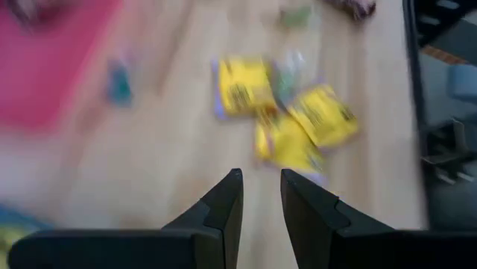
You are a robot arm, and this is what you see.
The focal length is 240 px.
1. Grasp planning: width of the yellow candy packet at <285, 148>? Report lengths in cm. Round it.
It measures about 5 cm.
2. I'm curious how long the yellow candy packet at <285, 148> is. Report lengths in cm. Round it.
Around 8 cm, longest side.
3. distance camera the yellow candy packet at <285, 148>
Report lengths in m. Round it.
Close to 0.26 m.
